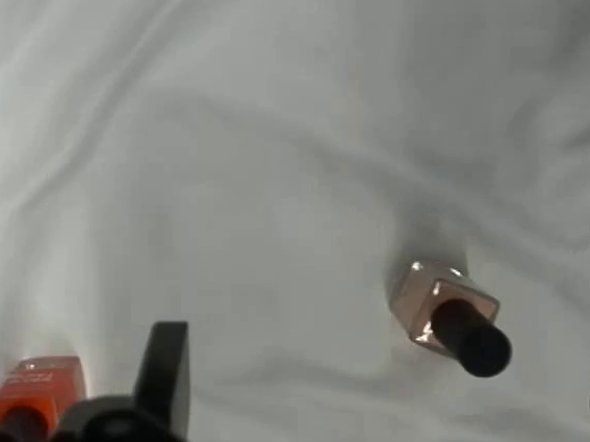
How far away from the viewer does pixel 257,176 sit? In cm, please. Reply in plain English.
Depth: 31.2cm.

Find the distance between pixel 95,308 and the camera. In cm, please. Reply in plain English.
Looks like 31.7cm.

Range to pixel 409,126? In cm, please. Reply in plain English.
Somewhere near 31.3cm.

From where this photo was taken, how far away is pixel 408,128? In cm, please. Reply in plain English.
Depth: 31.3cm.

